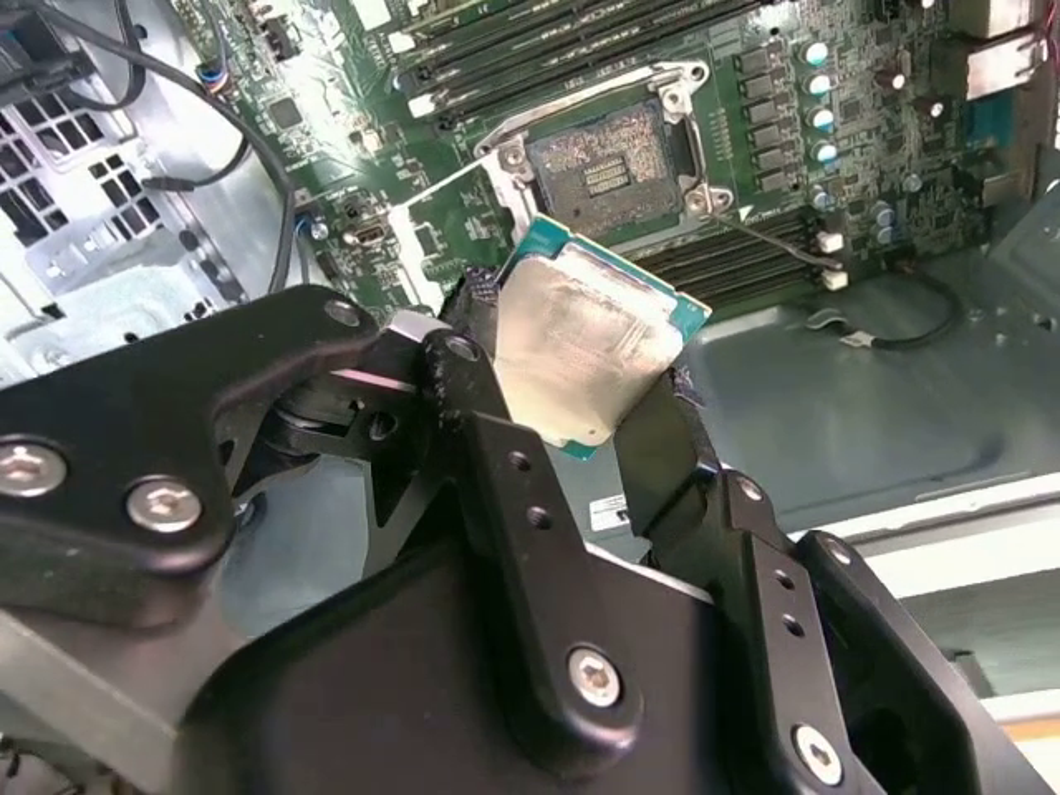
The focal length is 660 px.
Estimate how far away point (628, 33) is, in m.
0.259
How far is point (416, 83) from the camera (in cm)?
25.7
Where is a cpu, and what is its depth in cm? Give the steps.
Position in the image: (590, 348)
Endpoints: (497, 298), (648, 385)
Apparent size = sqrt((648 - 497)^2 + (385 - 298)^2) = 174 px
Real size: about 4.0 cm
Distance from the camera = focal length * real size / apparent size = 660 * 4.0 / 174 = 15.2 cm
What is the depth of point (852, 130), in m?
0.279
